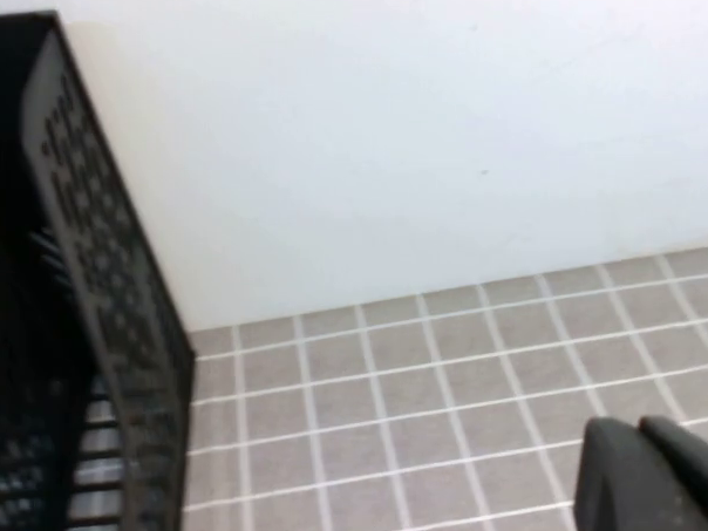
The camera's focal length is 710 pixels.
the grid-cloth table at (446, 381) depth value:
50 cm
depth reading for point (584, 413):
48 cm
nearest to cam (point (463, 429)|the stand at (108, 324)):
the stand at (108, 324)
